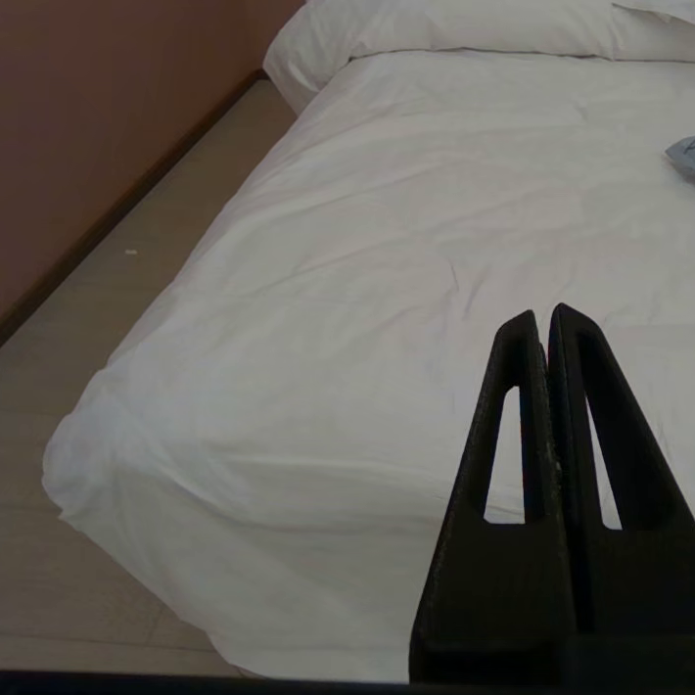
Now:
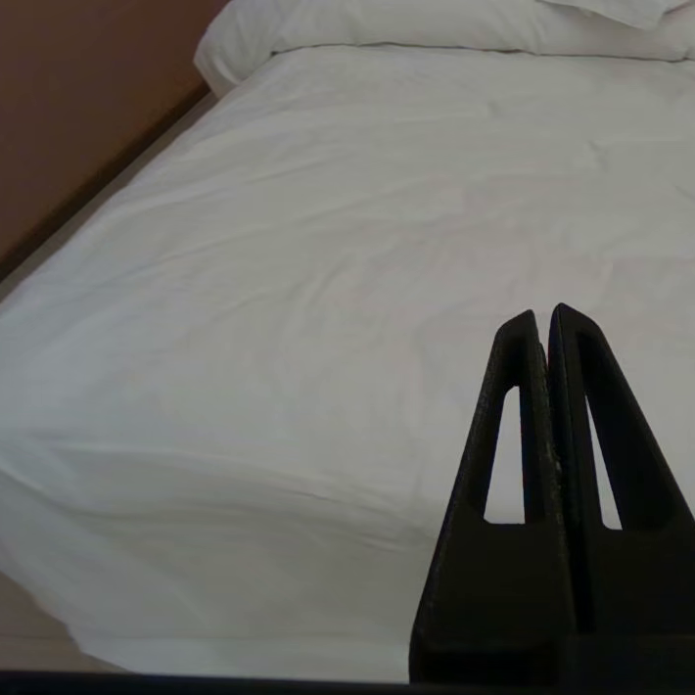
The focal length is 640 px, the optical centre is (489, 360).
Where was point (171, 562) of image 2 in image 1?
[332, 573]
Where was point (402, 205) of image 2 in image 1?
[523, 213]
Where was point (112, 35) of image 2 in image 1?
[157, 38]
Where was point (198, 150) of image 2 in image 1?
[307, 157]
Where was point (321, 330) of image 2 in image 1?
[478, 340]
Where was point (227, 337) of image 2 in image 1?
[388, 348]
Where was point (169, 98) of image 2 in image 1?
[208, 100]
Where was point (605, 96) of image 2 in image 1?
[688, 102]
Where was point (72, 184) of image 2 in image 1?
[120, 187]
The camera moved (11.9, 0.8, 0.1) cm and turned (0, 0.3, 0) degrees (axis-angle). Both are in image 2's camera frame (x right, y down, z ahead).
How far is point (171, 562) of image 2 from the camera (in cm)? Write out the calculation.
Match in image 1: (332, 573)
Lens distortion: small
Without the rotation = (332, 573) rotated by (0, -0.3, 0) degrees = (328, 573)
Shift in x = 328 - 171 = 157 px
Pixels from centre = 328 - 489 = -161 px
Depth = (focal length × move right - pixels from centre × move ahead) / shift = (640 × 11.9 - (-161) × 0.1) / 157 = (7616 - (-16.1)) / 157 = 7632.1 / 157 = 48.6 cm
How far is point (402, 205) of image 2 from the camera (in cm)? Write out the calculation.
Match in image 1: (523, 213)
Lens distortion: small
Without the rotation = (523, 213) rotated by (0, -0.3, 0) degrees = (520, 213)
Shift in x = 520 - 402 = 118 px
Pixels from centre = 520 - 489 = 31 px
Depth = (focal length × move right - pixels from centre × move ahead) / shift = (640 × 11.9 - 31 × 0.1) / 118 = (7616 - 3.1) / 118 = 7612.9 / 118 = 64.5 cm
